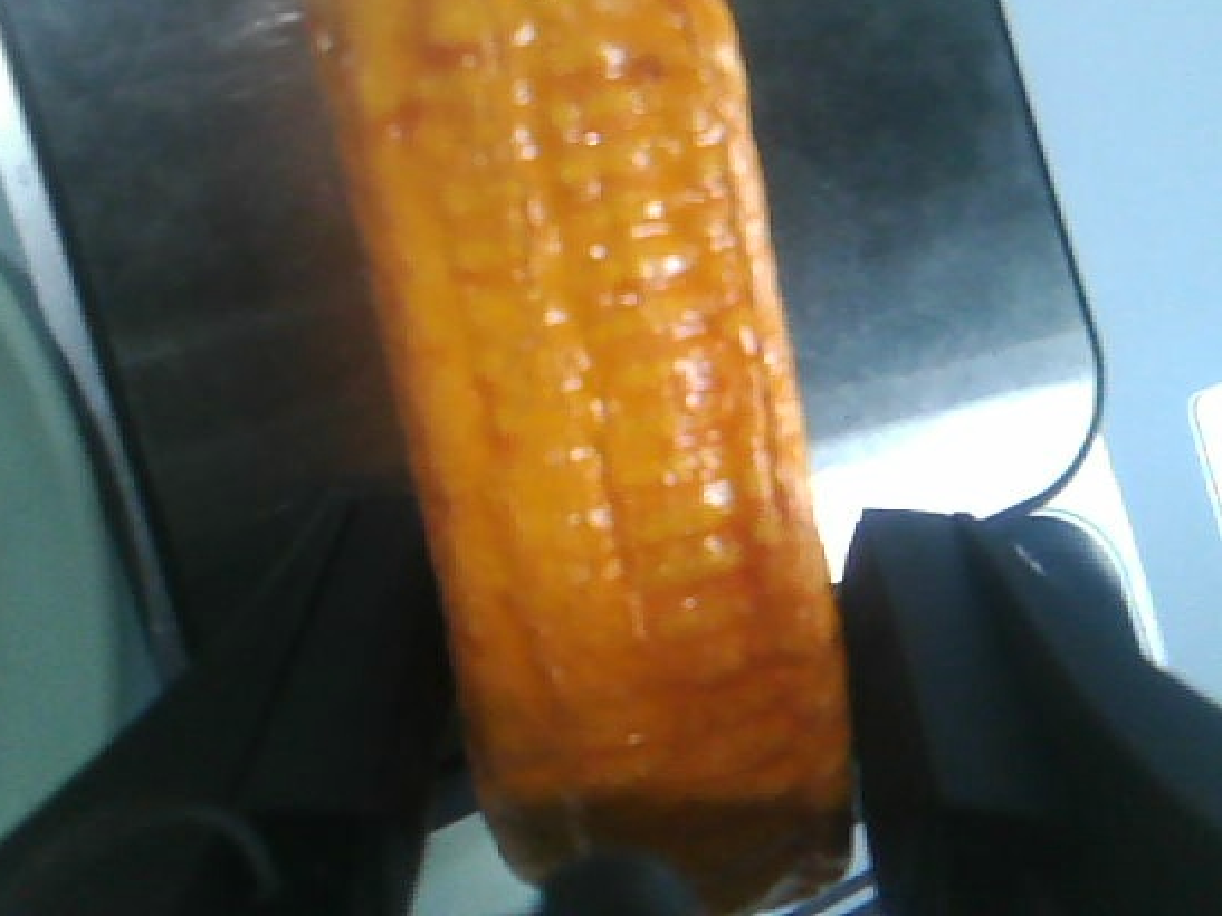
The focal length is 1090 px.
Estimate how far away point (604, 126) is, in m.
0.09
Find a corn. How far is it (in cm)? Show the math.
Position in the image: (523, 32)
Opposite edges: (400, 402), (782, 318)
Span in pixels = √((782 - 400)² + (402 - 318)²) = 391 px
Actual span ≈ 3.3 cm
Depth = focal length · actual span / span in pixels = 1090 · 3.3 / 391 = 9.2 cm
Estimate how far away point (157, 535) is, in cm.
12.8
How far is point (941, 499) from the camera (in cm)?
16.2
